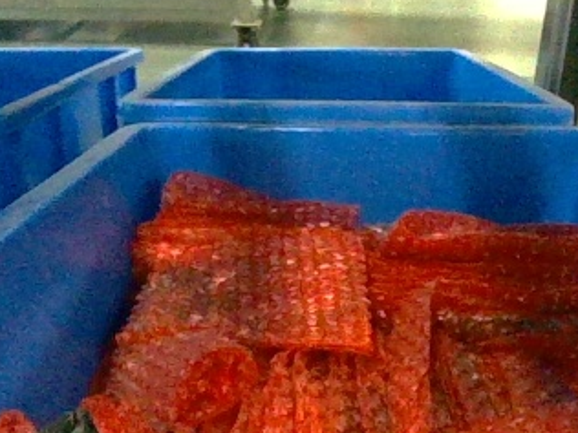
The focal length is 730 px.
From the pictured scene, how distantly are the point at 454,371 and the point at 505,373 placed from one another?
0.032 metres

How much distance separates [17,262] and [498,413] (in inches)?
9.46

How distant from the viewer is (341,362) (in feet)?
1.232

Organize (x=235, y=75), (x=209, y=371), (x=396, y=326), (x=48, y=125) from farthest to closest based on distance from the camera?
(x=235, y=75)
(x=48, y=125)
(x=396, y=326)
(x=209, y=371)

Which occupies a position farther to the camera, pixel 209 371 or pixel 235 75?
pixel 235 75

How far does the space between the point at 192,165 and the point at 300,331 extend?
20.4 cm

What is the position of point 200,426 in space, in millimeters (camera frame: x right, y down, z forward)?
(-39, 92, 318)

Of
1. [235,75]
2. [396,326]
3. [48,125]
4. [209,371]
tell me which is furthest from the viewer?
[235,75]

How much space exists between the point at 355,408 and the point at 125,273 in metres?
0.198

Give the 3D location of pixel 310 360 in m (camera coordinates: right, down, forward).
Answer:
(0.011, 0.075, 0.375)

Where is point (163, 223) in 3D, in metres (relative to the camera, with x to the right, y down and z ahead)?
(-0.084, 0.005, 0.501)

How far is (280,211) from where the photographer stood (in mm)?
511

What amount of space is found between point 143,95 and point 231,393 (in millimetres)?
345

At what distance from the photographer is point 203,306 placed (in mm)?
418

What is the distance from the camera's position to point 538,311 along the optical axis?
438 mm

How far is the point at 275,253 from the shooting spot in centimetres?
45.9

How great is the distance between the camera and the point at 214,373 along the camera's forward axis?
1.111ft

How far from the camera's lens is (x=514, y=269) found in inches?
17.87

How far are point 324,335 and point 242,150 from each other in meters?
0.203

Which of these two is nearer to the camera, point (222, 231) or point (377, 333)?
point (377, 333)

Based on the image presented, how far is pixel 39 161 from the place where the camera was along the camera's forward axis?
670 millimetres

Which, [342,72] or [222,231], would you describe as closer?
[222,231]

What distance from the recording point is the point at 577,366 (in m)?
0.420
